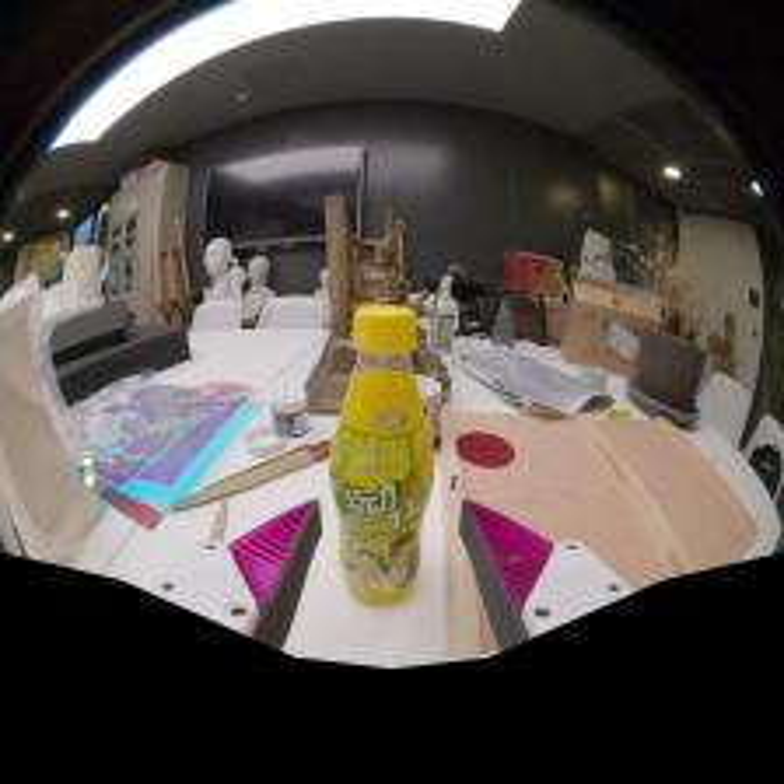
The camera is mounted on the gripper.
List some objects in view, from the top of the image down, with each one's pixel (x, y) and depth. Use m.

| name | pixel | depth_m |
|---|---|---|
| black television | [278, 197] | 2.082 |
| wooden board | [337, 225] | 0.524 |
| white plaster bust | [218, 260] | 2.028 |
| cardboard box | [523, 271] | 1.961 |
| white plaster bust | [257, 295] | 2.232 |
| cardboard box | [593, 306] | 0.798 |
| white chair | [281, 313] | 1.521 |
| white chair | [215, 313] | 1.642 |
| small glass jar | [288, 411] | 0.426 |
| yellow bottle | [383, 460] | 0.150 |

